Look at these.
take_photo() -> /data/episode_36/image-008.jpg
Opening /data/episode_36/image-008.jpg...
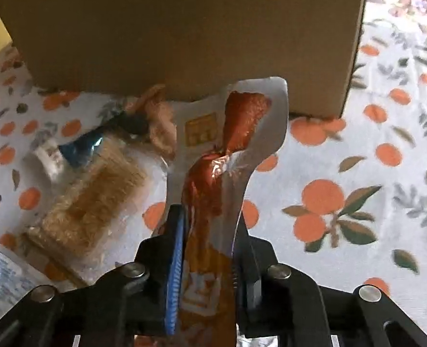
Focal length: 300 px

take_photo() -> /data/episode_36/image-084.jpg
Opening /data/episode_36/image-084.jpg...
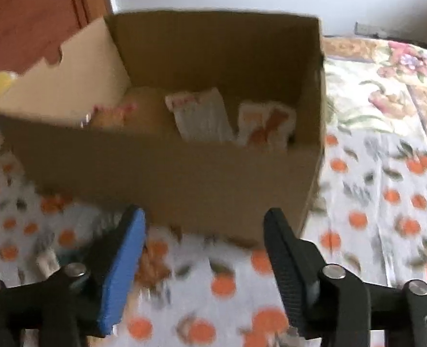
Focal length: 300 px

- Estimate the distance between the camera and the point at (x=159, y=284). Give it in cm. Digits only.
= 23.4
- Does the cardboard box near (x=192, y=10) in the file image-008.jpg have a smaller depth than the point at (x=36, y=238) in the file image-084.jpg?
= yes
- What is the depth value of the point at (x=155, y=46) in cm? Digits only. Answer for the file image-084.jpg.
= 38.5
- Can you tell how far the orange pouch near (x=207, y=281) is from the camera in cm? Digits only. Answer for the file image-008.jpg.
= 10.2
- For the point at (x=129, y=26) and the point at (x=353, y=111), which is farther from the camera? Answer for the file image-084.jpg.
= point at (x=353, y=111)
